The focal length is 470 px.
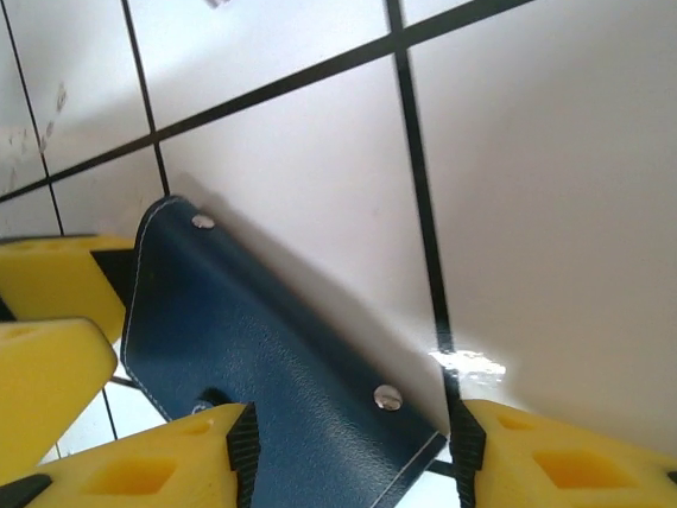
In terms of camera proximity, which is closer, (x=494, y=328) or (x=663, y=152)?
(x=663, y=152)

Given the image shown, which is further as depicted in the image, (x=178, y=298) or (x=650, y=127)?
(x=178, y=298)

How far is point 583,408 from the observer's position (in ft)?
0.297

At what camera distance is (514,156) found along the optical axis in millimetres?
89

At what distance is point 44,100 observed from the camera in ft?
0.688

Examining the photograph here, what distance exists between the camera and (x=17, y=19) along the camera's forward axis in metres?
0.209

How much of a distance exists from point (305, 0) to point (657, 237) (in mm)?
90

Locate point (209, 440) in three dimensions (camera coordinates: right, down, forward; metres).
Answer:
(-0.020, 0.030, 0.075)

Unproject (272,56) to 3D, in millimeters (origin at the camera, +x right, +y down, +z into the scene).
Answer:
(-17, -51, 121)

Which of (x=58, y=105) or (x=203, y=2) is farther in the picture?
(x=58, y=105)

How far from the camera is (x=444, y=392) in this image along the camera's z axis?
0.361 ft

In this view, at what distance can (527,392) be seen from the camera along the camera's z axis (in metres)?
0.097

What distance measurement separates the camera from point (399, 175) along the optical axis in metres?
0.105

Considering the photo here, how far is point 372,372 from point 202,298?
54 mm

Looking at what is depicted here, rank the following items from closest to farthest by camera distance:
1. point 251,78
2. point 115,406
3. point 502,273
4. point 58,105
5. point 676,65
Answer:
1. point 676,65
2. point 502,273
3. point 251,78
4. point 58,105
5. point 115,406

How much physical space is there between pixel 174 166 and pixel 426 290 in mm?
99

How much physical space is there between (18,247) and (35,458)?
0.327 feet

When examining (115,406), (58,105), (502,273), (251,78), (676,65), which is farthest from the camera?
(115,406)

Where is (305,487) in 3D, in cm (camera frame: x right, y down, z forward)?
(-0.9, 6.3, 12.6)

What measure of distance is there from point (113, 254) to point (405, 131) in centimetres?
11.1

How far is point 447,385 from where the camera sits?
109mm

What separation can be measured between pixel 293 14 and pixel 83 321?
8.8cm

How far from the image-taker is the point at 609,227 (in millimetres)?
81
